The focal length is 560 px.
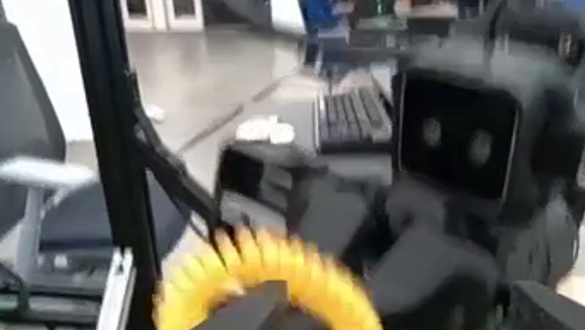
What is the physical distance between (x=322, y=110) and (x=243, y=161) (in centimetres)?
97.9

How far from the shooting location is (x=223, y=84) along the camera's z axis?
15.451 ft

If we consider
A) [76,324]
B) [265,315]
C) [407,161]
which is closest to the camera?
[265,315]

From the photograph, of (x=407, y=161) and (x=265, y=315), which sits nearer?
(x=265, y=315)

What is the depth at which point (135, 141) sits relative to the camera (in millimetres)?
554

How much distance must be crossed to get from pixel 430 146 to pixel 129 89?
410mm

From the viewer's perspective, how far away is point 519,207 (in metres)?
0.181

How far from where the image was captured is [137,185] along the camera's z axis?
1.874ft

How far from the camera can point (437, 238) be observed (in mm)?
158

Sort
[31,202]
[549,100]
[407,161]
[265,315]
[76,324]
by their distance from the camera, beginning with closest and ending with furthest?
[265,315], [549,100], [407,161], [76,324], [31,202]

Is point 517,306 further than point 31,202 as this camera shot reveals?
No

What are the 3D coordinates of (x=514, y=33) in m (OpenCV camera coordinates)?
(0.094, -0.056, 0.230)

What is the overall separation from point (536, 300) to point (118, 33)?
51.0cm

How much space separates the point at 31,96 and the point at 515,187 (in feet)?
6.343

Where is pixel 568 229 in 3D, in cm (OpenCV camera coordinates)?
(12.6, 2.9, 24.0)

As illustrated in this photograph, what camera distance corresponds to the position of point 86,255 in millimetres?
1573

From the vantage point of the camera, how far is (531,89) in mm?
164

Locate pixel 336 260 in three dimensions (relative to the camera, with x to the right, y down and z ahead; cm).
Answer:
(1.3, 2.9, 16.3)

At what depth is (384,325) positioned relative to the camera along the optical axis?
147mm

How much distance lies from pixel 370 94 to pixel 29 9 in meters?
3.176

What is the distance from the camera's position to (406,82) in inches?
7.68

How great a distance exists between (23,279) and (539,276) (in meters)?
0.689

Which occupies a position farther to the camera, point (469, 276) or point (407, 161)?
point (407, 161)
